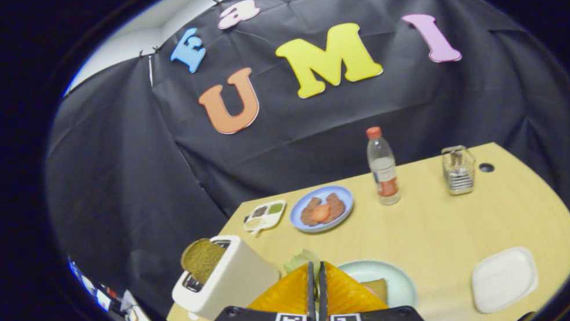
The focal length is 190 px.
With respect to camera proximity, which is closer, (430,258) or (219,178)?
(430,258)

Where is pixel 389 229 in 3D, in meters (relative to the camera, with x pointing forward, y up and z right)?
(0.371, -0.188, 0.247)

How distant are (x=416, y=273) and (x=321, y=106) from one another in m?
0.750

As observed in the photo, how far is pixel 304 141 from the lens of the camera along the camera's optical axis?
33.19 inches

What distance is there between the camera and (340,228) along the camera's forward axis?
1.536ft

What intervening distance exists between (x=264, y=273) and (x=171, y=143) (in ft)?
3.261

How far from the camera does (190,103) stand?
36.92 inches

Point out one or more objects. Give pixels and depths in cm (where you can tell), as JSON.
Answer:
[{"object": "wire holder", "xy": [459, 170]}, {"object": "pale green plate", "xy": [400, 280], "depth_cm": 21.3}, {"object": "white toaster", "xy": [234, 286], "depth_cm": 25.1}, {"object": "orange ball", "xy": [321, 207], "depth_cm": 55.2}, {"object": "white square tray", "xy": [504, 279]}, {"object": "water bottle", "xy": [383, 167]}]

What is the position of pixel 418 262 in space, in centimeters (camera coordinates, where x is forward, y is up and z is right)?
(23.6, -22.1, 24.8)

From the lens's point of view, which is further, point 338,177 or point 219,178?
point 219,178

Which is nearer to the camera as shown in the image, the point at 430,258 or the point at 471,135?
the point at 430,258

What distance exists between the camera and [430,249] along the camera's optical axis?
9.71 inches

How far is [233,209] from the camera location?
1.108m

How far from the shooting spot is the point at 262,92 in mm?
824

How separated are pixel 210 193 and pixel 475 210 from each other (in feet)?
4.046

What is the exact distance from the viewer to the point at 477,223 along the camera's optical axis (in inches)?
8.45

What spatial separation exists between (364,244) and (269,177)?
66.5 centimetres

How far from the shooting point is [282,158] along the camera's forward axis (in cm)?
90.8
